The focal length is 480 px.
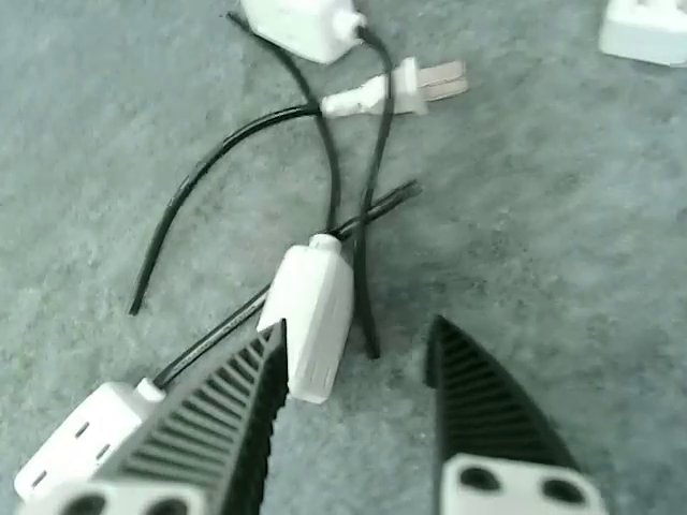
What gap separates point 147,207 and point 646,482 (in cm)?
21.1

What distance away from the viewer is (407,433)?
165mm

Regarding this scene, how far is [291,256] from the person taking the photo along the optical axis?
0.164 m

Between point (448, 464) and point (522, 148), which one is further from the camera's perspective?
point (522, 148)

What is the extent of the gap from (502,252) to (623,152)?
0.170 ft

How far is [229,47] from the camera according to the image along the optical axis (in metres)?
0.223

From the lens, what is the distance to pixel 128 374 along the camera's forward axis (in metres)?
0.202

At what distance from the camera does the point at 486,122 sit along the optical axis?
18.1cm

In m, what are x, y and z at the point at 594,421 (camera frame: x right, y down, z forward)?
(0.078, 0.051, 0.150)

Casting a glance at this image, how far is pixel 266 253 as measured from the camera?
195mm

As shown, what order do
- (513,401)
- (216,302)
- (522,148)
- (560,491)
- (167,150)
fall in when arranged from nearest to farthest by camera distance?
(560,491) < (513,401) < (522,148) < (216,302) < (167,150)

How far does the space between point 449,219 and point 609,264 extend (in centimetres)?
5.4

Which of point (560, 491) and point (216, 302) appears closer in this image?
point (560, 491)

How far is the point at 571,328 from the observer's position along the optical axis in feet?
0.518

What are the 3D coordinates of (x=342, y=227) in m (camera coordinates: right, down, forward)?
(0.000, -0.011, 0.186)

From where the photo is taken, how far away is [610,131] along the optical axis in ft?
0.550

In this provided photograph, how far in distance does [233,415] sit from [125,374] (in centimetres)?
13.2
